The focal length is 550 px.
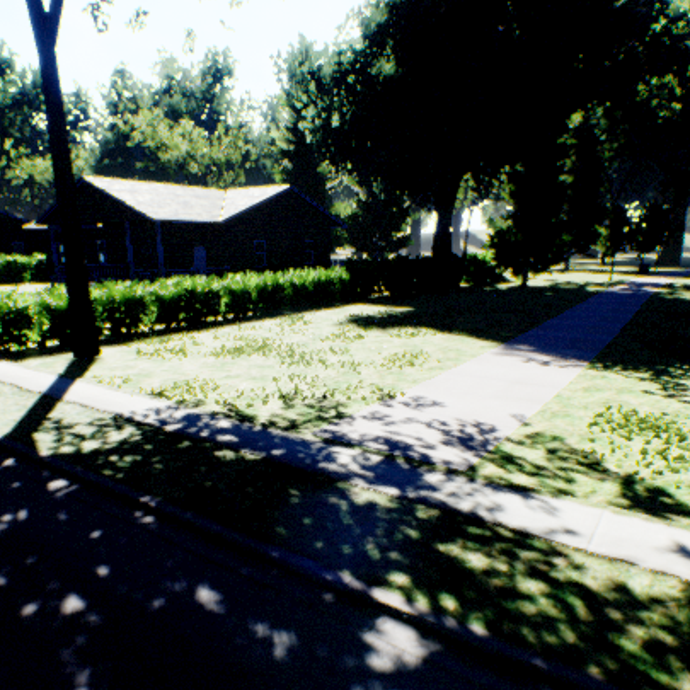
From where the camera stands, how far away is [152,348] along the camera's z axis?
59.8 feet

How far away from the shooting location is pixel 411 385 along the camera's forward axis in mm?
13565

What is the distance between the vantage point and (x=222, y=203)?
3460cm

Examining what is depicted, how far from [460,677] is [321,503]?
3119 millimetres

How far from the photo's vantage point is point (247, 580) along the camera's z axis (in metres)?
5.40

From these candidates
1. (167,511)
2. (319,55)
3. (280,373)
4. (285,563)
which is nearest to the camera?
(285,563)

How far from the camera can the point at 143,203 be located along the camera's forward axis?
28858 mm

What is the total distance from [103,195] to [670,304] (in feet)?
104

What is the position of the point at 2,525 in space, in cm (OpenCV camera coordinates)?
(-433, 228, 638)

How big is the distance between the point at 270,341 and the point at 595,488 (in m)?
13.6

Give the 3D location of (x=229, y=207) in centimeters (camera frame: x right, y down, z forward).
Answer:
(-699, -790, 3343)

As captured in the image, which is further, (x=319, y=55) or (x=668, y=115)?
(x=668, y=115)

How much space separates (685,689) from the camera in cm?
399

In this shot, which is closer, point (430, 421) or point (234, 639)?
point (234, 639)

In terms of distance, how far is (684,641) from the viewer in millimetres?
4526

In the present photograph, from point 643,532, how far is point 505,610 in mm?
2559

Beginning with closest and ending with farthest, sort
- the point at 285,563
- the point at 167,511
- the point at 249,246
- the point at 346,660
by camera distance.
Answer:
the point at 346,660 < the point at 285,563 < the point at 167,511 < the point at 249,246

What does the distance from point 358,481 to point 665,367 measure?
39.7 feet

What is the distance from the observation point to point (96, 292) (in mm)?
19362

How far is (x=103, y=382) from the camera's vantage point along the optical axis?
1341 cm

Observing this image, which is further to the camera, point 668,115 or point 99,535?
point 668,115

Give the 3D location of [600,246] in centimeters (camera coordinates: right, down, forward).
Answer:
(2221, -819, 5107)

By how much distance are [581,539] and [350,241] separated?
6574 centimetres
